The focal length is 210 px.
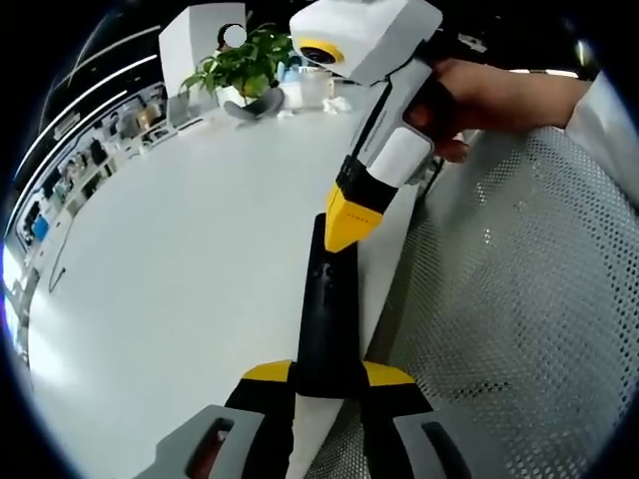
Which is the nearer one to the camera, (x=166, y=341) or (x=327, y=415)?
(x=327, y=415)

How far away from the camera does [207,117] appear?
67.5 cm

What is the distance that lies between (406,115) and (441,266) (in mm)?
116

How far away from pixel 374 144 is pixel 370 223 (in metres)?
0.051

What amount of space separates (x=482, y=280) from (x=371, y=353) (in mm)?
88

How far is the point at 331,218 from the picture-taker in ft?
0.438

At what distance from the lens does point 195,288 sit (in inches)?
6.25

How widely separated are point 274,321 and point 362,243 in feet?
0.327

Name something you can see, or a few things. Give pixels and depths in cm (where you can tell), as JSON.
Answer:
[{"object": "black remote control", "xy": [327, 317], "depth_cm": 12.8}, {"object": "potted plant", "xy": [243, 68]}]

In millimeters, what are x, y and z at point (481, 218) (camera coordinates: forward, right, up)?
(126, 113, 30)

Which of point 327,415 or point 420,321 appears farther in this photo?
point 420,321

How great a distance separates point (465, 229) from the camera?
0.141 metres

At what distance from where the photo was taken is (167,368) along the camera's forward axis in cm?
11.2

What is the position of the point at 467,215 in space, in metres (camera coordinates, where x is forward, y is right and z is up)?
(0.143, 0.111, 0.035)

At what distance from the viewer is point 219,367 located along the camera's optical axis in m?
0.119

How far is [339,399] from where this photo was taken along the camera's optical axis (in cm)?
10.8

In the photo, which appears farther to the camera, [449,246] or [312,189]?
[312,189]

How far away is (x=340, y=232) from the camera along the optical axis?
5.40 inches
